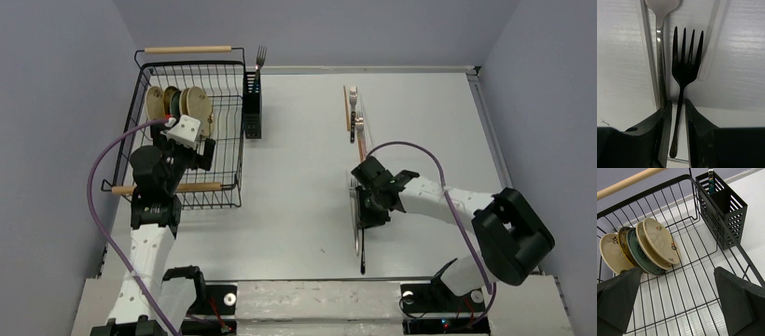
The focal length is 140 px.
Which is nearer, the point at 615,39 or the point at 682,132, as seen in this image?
the point at 615,39

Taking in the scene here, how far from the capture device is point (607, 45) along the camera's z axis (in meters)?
0.126

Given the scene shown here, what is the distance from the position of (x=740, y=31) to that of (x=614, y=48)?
10.8 centimetres

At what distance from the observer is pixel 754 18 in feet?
0.307

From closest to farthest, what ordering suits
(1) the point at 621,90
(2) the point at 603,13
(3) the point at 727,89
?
1. (2) the point at 603,13
2. (3) the point at 727,89
3. (1) the point at 621,90

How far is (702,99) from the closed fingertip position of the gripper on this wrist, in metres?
0.026

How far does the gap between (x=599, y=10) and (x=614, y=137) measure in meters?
0.114

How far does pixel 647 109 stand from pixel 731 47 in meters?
0.116

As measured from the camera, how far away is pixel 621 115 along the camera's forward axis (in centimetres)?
18.5

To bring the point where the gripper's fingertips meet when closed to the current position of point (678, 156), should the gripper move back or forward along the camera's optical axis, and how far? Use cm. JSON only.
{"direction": "forward", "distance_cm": 7.5}

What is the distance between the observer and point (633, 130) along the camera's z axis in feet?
0.230

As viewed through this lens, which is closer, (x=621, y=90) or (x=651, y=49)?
(x=651, y=49)

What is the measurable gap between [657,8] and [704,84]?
7.5 cm

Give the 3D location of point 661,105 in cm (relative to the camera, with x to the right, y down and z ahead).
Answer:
(-2.2, 2.4, 15.4)

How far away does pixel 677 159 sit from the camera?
232mm

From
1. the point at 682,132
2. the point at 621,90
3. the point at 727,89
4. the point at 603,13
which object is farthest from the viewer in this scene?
the point at 682,132

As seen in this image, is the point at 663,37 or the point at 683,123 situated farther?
the point at 683,123

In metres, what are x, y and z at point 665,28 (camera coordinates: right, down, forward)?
(-0.012, -0.044, 0.108)

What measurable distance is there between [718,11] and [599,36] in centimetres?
10.2

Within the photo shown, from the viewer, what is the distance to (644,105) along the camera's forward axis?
0.544 feet

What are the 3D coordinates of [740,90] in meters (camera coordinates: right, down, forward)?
(0.057, 0.006, 0.129)

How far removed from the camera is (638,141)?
45mm

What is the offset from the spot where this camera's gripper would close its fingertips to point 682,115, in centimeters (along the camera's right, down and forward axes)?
(0.4, 1.7, 1.5)

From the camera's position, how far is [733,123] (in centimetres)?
15.8

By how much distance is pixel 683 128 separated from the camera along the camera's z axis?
179 millimetres

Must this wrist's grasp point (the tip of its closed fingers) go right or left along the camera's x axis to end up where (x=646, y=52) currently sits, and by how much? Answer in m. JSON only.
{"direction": "left", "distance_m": 0.028}

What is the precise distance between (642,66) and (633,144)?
3.88 inches
